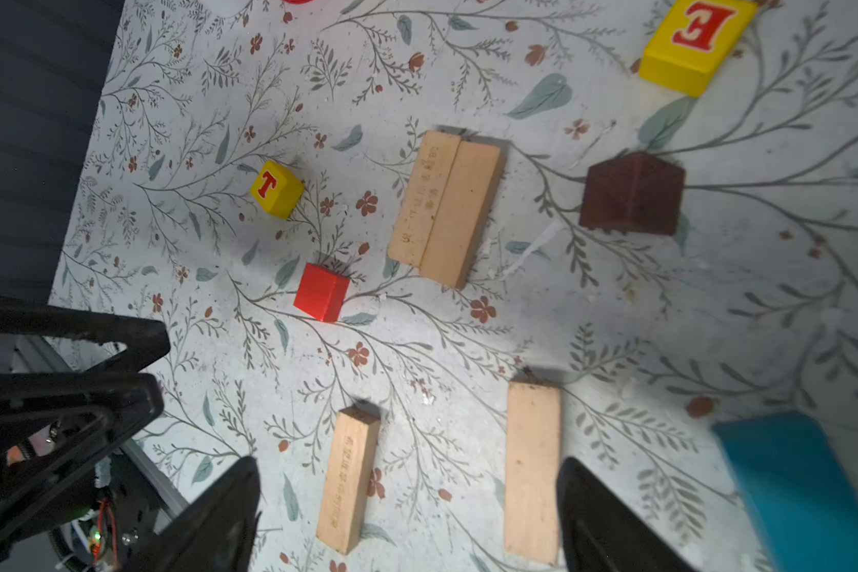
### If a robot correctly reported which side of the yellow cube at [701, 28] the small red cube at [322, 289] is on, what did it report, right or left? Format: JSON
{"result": "left"}

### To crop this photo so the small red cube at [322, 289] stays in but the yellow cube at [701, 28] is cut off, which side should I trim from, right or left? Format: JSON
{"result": "right"}

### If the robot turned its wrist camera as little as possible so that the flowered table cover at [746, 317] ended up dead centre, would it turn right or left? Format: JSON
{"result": "right"}

